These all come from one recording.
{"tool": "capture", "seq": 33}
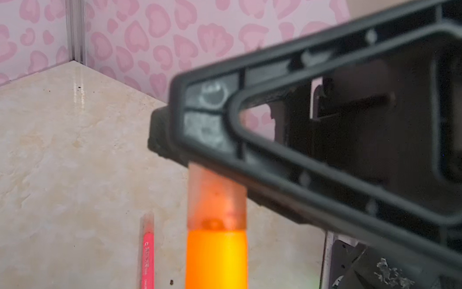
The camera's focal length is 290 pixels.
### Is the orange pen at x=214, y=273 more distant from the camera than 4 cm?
yes

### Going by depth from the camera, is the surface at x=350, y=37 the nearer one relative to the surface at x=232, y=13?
yes

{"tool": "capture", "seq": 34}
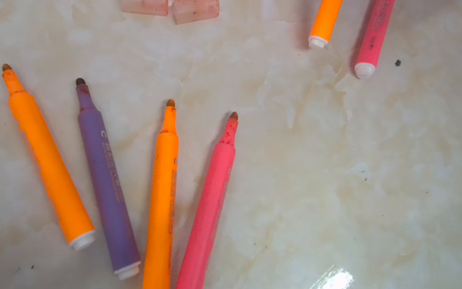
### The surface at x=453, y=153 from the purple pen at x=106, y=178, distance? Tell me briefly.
Roughly 27.1 cm.

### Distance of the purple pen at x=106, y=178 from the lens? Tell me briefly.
17.2 cm from the camera.

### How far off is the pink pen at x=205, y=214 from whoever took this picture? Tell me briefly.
Close to 18.1 cm.

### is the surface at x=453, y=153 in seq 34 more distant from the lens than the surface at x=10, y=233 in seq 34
yes

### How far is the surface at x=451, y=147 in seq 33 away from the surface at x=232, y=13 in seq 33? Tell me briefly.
Around 61.2 cm.

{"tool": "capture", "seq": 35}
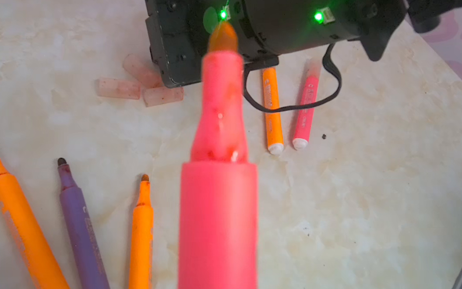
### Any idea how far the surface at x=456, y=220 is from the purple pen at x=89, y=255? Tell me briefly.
About 39.6 cm.

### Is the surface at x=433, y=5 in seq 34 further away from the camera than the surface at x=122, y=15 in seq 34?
yes

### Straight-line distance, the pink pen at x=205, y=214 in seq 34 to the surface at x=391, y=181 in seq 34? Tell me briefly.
I'd say 14.9 cm.

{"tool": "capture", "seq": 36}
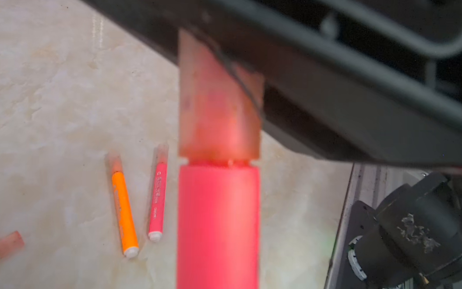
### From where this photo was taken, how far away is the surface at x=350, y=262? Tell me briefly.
38.7 cm from the camera.

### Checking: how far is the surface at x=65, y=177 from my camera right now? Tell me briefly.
Around 34.1 cm.

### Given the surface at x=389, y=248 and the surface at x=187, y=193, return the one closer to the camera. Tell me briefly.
Looks like the surface at x=187, y=193.

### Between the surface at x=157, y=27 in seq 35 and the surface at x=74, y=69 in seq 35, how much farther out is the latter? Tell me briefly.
Just about 6.4 cm.

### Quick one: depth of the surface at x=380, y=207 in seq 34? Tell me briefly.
Roughly 22.5 cm.

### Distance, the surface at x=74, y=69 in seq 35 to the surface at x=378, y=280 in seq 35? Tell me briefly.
Somewhere around 33.1 cm.

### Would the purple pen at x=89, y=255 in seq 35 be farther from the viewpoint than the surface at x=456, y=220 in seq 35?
no

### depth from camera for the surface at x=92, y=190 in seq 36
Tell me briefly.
Maybe 34.2 cm.

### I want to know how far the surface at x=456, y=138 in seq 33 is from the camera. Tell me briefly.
The surface at x=456, y=138 in seq 33 sits about 7.6 cm away.

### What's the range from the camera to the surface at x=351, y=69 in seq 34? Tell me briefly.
It's 25.9 cm away.

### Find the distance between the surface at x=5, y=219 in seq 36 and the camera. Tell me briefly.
Approximately 28.8 cm.

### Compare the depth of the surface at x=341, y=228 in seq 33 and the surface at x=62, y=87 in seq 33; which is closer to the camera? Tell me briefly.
Closer: the surface at x=341, y=228 in seq 33

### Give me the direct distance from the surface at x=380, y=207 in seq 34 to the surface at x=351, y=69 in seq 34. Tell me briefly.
It's about 10.9 cm.

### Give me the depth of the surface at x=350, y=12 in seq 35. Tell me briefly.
13.8 cm.

